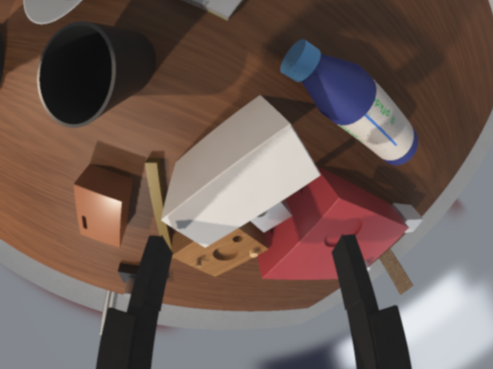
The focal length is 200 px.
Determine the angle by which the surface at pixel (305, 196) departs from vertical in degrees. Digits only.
0
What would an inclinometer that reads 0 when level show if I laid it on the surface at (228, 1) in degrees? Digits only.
0
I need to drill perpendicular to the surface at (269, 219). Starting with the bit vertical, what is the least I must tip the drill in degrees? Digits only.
0
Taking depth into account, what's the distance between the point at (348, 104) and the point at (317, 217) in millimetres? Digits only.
107
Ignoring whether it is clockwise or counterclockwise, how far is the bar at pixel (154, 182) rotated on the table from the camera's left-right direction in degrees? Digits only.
82
